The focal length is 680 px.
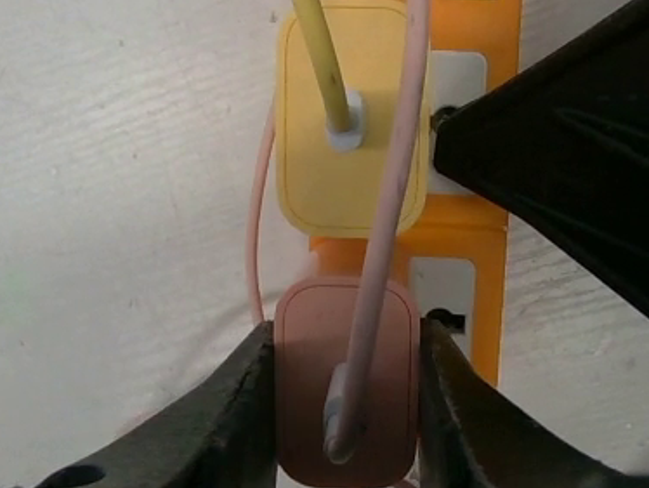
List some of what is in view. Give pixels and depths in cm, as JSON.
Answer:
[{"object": "socket", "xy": [478, 25], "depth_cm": 15.3}, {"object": "pink plug", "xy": [380, 431], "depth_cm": 12.4}]

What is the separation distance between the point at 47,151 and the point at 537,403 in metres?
0.162

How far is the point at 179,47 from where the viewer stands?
0.194 meters

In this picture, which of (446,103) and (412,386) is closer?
(412,386)

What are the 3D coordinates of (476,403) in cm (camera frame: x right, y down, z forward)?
(2.2, 2.3, 9.6)

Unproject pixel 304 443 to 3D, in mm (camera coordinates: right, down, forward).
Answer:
(-3, 36, 126)

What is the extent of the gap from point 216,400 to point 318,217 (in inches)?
1.49

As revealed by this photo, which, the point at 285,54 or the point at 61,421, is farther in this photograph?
the point at 61,421

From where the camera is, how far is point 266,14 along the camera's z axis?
0.189 m

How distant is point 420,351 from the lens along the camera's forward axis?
0.129 m

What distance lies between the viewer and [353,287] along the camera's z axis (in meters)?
0.122

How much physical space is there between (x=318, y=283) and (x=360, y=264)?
0.037 feet

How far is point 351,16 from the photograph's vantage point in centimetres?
12.0

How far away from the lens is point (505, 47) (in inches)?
6.02

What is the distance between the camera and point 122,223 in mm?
205

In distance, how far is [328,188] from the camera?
0.123 m

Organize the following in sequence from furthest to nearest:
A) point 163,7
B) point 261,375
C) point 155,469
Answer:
point 163,7 → point 261,375 → point 155,469

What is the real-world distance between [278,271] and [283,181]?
8.0 centimetres
